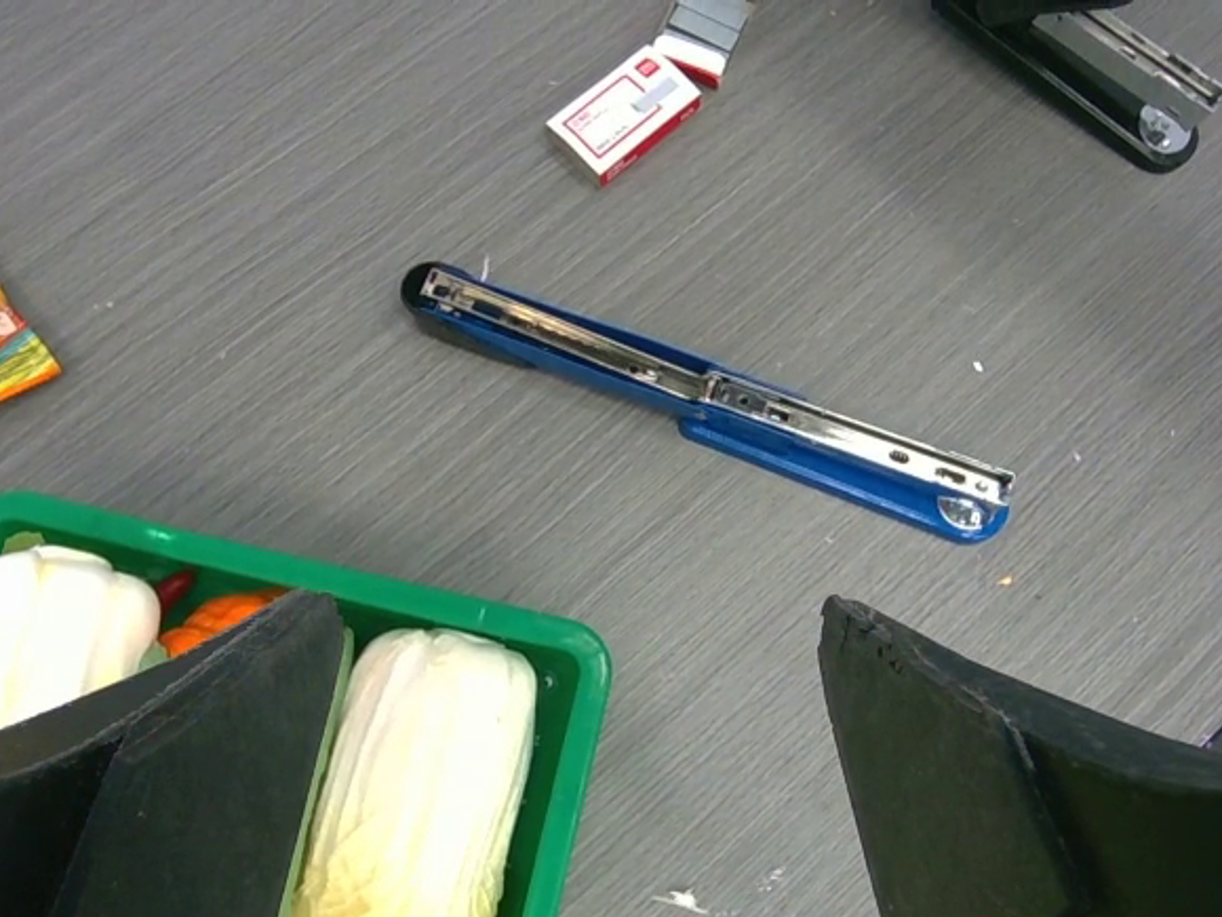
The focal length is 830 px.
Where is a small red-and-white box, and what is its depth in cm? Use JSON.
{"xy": [643, 100], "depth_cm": 40.1}
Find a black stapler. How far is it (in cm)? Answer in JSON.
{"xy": [1130, 89], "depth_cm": 40.2}
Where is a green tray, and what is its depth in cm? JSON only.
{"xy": [574, 665], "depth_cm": 30.1}
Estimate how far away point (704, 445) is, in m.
0.380
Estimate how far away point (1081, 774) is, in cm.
7.1
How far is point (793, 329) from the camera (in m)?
0.393
